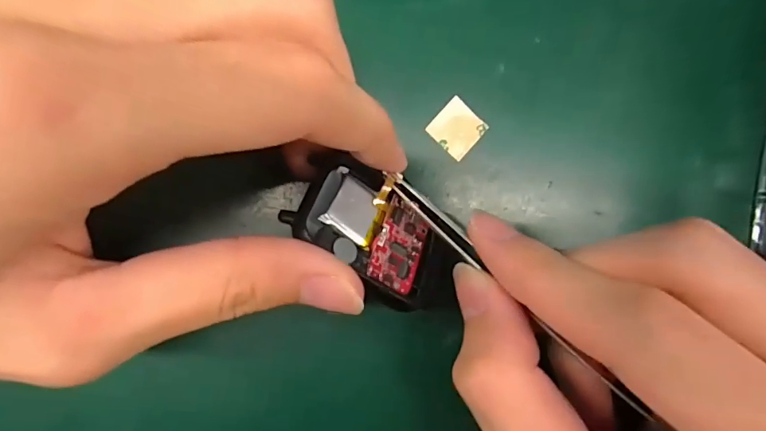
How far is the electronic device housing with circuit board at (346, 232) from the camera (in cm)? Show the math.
Edge pixels: (309, 184), (442, 285)
True size ≈ 4.7 cm
Size in pixels = √((442 − 309)² + (285 − 184)²) = 167 px
Focal length ≈ 450 px
Distance = focal length × true size / size in pixels = 450 × 4.7 / 167 = 12.7 cm
